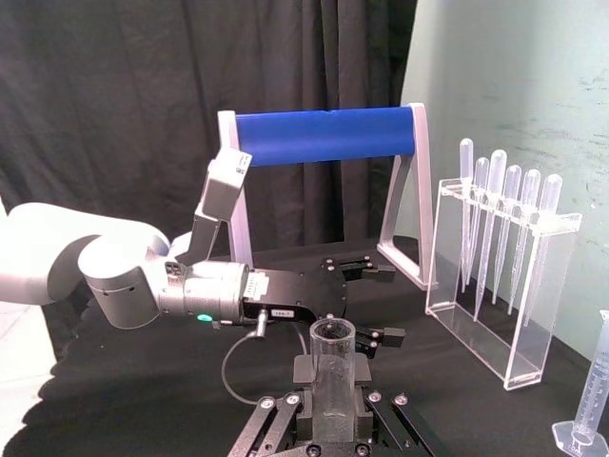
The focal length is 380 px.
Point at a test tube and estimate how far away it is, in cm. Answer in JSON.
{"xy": [328, 428], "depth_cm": 14.3}
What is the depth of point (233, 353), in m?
0.464
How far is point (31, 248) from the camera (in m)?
0.320
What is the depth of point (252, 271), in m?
0.372
